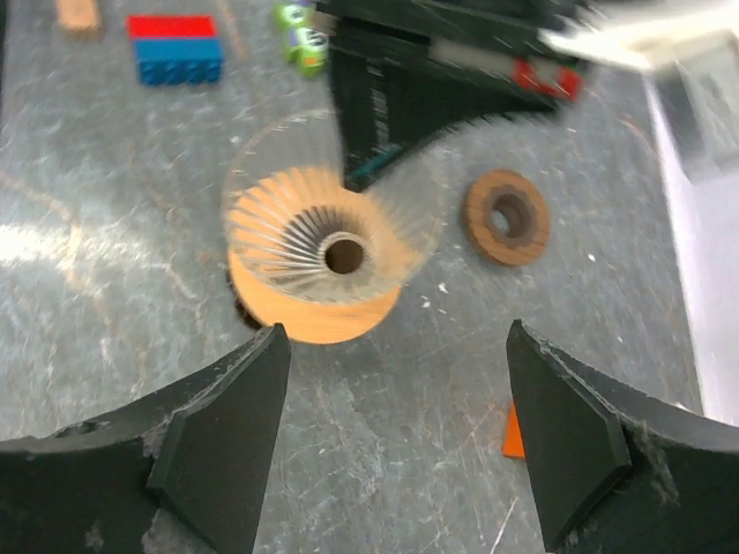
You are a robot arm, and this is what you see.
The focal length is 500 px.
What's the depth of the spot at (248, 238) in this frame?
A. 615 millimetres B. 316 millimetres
B
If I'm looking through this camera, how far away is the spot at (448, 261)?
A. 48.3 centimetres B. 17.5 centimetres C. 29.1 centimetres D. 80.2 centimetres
A
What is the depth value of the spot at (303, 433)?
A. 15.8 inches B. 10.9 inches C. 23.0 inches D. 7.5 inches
A
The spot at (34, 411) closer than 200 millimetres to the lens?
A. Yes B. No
B
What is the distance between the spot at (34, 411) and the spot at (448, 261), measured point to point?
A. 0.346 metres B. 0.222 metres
A
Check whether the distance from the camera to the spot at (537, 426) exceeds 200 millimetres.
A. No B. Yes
A
